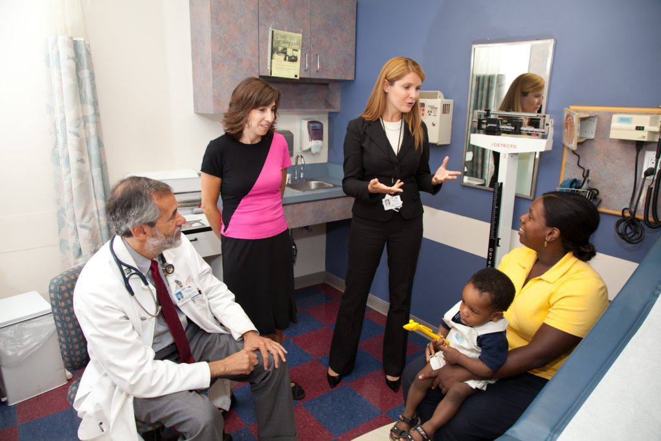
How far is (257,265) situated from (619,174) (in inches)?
69.4

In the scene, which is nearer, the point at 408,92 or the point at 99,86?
the point at 408,92

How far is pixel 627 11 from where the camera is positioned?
81.7 inches

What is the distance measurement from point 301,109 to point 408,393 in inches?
95.6

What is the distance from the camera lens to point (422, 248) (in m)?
3.27

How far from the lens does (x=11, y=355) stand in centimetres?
241

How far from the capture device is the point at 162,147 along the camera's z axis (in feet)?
10.6

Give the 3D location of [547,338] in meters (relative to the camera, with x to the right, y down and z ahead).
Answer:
(0.72, 0.39, 1.56)

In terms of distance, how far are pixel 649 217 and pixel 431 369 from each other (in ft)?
4.04

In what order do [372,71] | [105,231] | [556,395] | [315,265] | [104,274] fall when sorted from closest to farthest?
[556,395] < [104,274] < [105,231] < [372,71] < [315,265]

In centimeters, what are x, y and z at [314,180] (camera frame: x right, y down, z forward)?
(-13, -32, 381)

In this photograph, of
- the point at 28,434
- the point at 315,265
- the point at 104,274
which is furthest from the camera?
the point at 315,265

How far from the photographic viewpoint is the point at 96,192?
9.18 feet

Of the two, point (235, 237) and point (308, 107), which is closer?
point (235, 237)

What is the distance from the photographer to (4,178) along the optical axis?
271 cm

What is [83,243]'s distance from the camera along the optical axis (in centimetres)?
278

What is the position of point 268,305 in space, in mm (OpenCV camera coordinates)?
(-315, 435, 2406)

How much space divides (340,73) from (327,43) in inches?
9.4

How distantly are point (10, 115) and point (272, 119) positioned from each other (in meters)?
1.57

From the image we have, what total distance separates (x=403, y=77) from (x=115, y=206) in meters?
1.41

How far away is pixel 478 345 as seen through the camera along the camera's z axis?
1.66 m

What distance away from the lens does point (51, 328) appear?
2.51 m

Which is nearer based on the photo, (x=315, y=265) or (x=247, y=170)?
(x=247, y=170)
